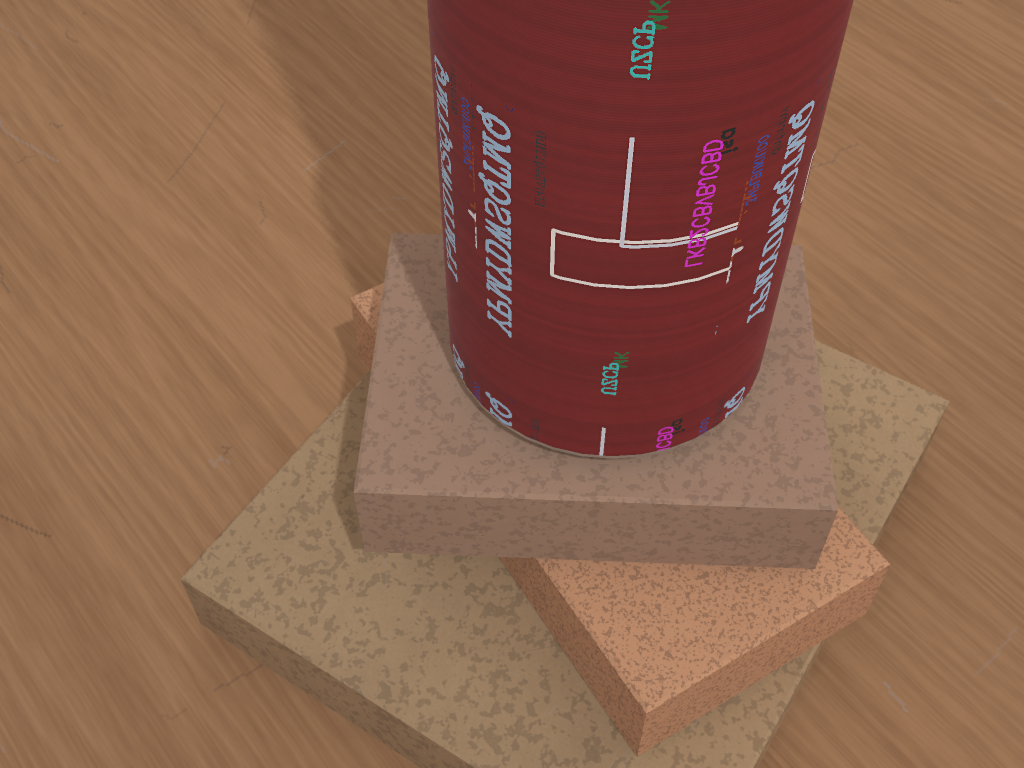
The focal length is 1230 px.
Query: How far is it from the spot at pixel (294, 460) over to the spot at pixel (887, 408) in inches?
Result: 5.9
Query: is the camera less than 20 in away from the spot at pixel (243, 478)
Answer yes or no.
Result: yes
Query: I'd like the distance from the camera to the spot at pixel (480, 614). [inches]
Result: 10.9
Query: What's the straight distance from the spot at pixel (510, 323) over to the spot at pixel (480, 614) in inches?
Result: 3.4
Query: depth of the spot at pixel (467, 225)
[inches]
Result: 8.2
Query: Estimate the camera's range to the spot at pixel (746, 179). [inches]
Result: 7.3
